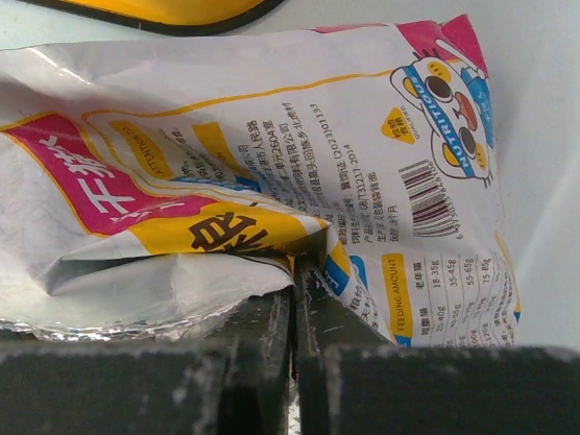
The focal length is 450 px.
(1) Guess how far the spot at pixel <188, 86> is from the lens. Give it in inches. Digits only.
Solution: 5.4
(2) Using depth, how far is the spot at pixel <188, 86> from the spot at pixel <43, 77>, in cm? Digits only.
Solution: 4.1
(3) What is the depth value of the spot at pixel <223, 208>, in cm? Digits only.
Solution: 12.3
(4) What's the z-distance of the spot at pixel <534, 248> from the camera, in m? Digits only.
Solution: 0.305
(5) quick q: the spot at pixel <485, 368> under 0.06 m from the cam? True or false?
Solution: True
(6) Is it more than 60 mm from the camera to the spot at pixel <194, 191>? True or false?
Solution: True
